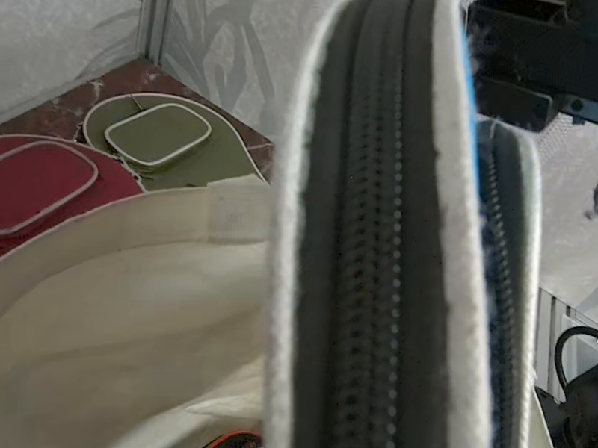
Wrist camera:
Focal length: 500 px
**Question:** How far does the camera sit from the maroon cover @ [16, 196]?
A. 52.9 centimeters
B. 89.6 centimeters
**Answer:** A

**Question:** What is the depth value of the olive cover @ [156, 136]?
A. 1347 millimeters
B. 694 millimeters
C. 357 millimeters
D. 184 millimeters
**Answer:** B

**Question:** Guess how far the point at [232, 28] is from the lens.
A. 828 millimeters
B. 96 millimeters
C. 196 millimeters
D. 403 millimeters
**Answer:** A

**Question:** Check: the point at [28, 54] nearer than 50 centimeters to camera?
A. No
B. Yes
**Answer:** A

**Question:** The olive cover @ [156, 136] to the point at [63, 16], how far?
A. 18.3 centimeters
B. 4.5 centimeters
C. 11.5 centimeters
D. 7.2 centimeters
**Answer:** A

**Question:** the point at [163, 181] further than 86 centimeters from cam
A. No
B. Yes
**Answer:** A

